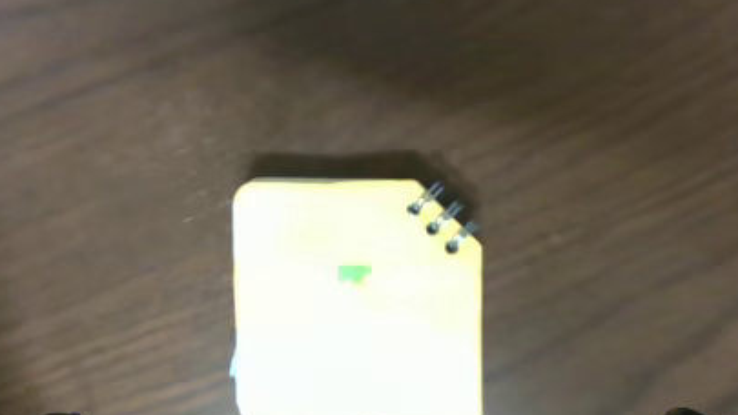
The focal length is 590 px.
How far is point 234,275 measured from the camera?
189 millimetres

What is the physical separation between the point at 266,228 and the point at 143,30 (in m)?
0.084

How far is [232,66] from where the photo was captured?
0.206 m

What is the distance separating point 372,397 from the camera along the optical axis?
0.186 meters

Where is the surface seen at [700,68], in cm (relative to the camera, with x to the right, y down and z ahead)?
(11.0, -4.6, 19.8)

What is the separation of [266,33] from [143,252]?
0.287ft

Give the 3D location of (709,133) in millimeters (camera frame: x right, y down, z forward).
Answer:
(114, -24, 198)

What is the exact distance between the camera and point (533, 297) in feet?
0.660

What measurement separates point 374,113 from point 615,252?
94mm

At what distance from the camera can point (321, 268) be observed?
187mm

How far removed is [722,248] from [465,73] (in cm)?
10.5

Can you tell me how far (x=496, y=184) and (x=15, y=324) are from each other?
17.9 centimetres

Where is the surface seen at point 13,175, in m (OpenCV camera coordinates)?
(-0.127, -0.011, 0.210)

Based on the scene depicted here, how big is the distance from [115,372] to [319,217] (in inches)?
3.79

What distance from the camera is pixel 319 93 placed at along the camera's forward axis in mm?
205

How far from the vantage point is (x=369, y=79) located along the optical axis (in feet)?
0.669

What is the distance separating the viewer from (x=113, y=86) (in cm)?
20.8

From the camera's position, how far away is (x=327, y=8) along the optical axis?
0.204 metres
